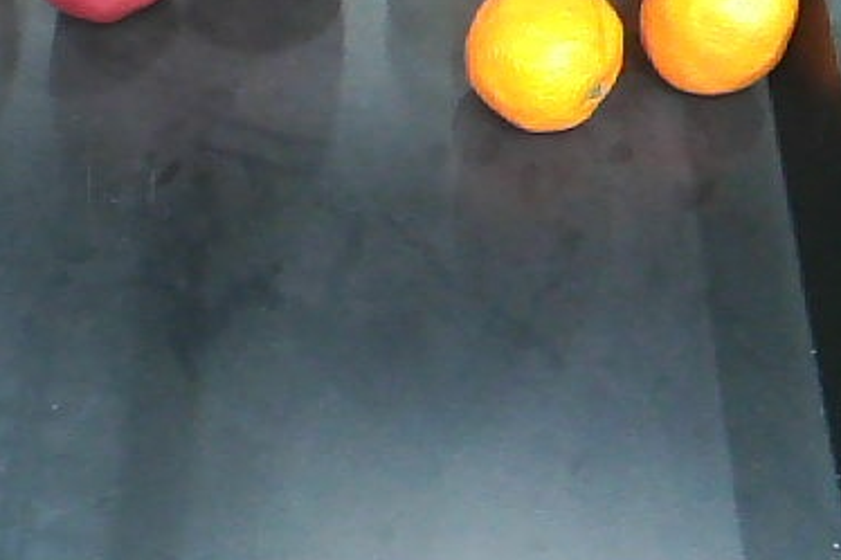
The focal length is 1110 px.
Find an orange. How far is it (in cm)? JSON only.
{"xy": [547, 37], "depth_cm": 50.8}
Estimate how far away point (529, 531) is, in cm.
47.7
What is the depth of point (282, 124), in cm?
56.4
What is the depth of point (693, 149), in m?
0.555
